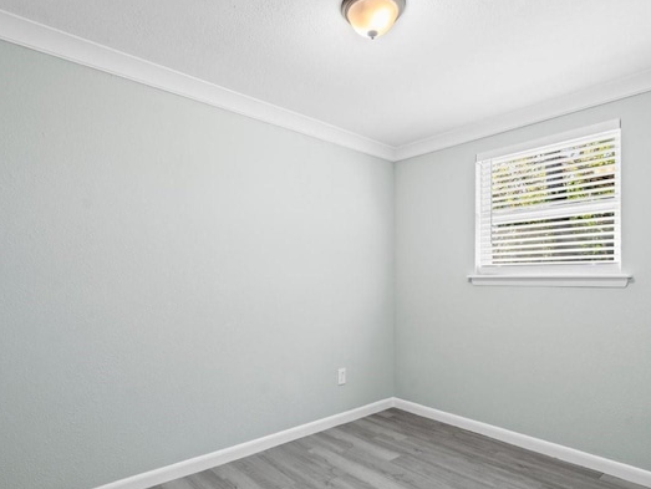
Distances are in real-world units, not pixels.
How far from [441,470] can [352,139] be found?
2602mm

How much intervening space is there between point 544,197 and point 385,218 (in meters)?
1.36

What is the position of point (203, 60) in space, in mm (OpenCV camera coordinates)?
(-696, -1045, 2396)

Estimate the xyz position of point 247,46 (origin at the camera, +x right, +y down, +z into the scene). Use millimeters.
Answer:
(-420, -1055, 2255)

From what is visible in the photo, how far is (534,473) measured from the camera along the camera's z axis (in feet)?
8.17

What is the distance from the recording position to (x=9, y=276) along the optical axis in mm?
1969

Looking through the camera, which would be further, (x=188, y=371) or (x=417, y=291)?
(x=417, y=291)

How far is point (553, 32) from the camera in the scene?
6.95 ft

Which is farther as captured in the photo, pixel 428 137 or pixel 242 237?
pixel 428 137

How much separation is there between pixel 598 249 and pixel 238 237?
2.35 meters

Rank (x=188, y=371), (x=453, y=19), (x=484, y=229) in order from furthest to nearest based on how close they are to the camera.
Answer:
(x=484, y=229) > (x=188, y=371) > (x=453, y=19)

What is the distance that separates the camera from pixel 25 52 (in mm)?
2084

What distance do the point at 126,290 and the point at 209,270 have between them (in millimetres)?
516

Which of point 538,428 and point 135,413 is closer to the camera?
point 135,413

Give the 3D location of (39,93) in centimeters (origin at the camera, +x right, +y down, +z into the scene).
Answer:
(-144, -75, 211)

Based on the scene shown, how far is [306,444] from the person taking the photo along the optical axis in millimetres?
2924

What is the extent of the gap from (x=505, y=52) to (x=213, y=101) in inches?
69.5

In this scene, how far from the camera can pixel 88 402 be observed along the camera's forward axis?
7.02 feet

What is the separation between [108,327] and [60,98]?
123cm

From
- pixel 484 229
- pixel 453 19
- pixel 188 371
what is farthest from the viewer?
pixel 484 229

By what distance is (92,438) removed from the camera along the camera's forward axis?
213 cm

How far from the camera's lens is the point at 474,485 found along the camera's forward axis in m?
2.34

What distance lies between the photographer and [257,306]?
113 inches
